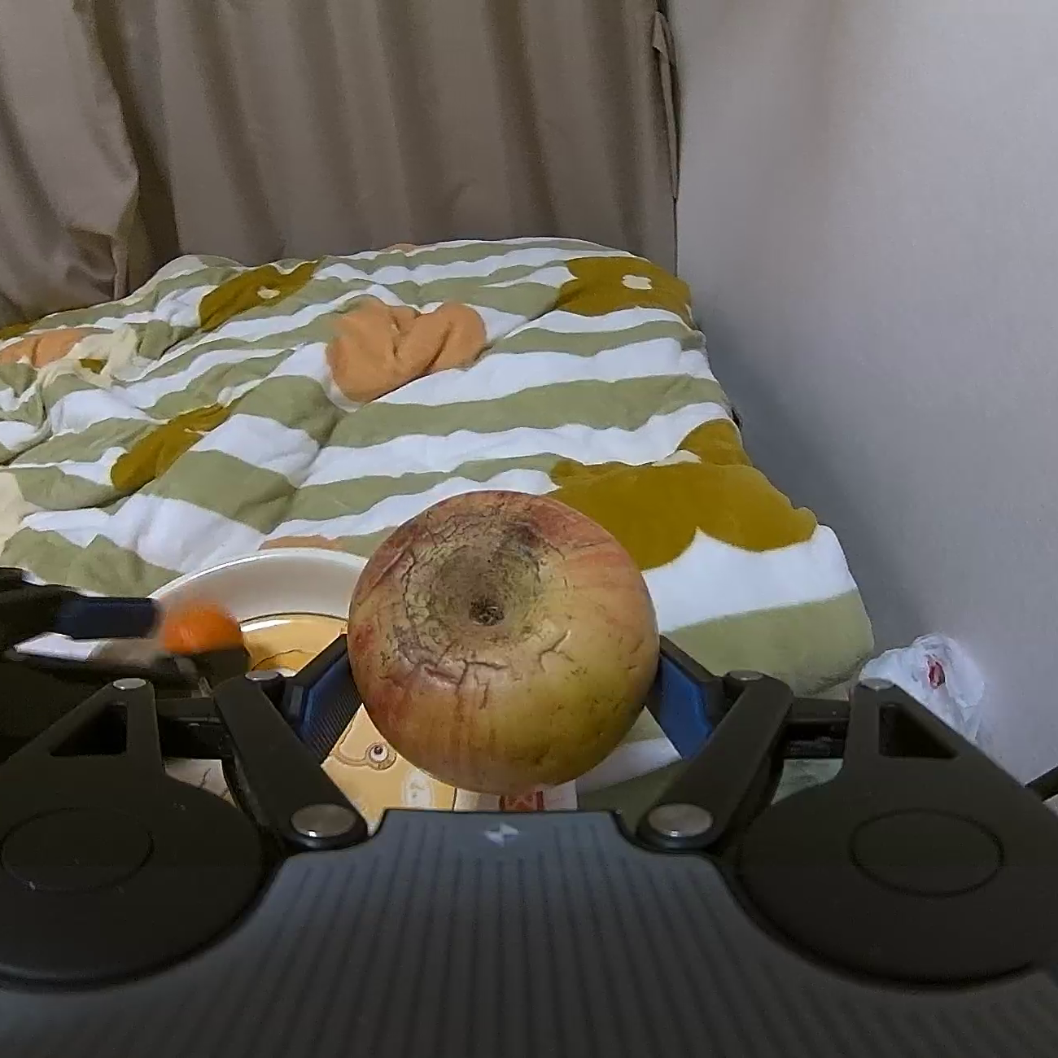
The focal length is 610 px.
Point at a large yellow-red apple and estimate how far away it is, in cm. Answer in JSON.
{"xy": [501, 630], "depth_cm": 10.9}
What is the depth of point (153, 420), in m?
0.746
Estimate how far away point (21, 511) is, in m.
0.631
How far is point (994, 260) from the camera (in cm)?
35.9
